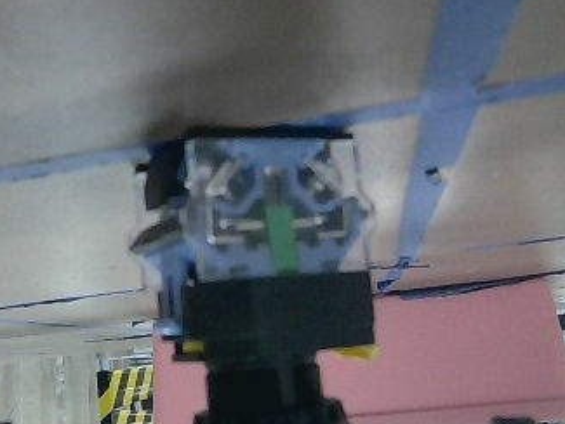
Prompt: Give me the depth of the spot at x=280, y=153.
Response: 142 mm

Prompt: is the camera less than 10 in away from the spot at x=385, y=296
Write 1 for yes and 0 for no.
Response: 0

